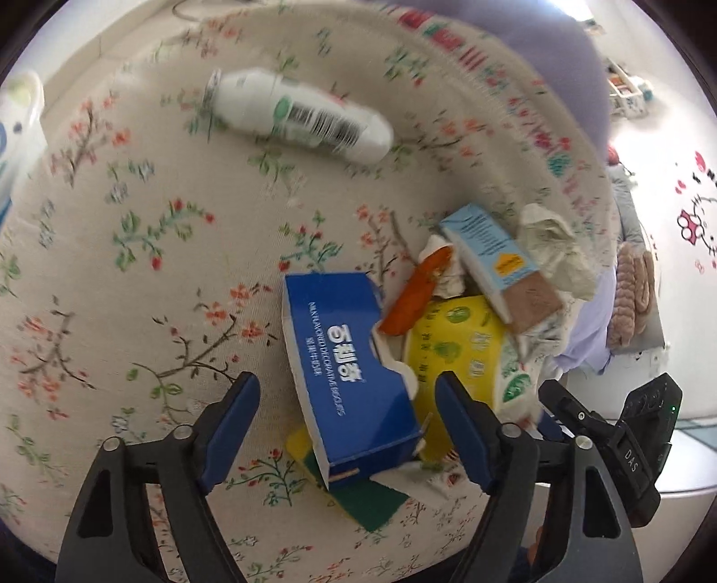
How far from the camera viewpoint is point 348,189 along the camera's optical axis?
175 millimetres

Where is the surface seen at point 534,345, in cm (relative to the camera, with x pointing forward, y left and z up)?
(14.2, -11.4, -2.7)

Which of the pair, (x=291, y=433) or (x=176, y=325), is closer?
(x=176, y=325)

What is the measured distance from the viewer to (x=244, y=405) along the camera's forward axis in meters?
0.091

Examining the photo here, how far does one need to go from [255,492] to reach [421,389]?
12.4 centimetres

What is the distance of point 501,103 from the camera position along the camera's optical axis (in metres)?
0.132

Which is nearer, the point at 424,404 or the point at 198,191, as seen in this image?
the point at 198,191

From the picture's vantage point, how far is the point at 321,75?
15.2 cm

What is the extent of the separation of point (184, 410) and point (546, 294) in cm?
20.2

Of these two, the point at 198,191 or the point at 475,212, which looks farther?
the point at 475,212

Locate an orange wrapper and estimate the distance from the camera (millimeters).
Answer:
[412,301], 180 millimeters

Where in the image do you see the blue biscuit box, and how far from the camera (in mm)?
(354, 372), 122 mm

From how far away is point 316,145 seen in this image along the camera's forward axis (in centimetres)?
14.5

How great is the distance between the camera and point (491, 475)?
0.191 feet

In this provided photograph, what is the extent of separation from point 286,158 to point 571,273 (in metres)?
0.213

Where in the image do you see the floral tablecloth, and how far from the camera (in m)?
(135, 269), 0.100 m

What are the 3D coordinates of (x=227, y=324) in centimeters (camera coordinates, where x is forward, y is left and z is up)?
(12.8, 6.1, -1.1)

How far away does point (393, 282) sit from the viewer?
0.192 m

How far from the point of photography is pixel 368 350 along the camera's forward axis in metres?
0.130

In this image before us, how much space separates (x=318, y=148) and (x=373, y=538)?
29.7cm
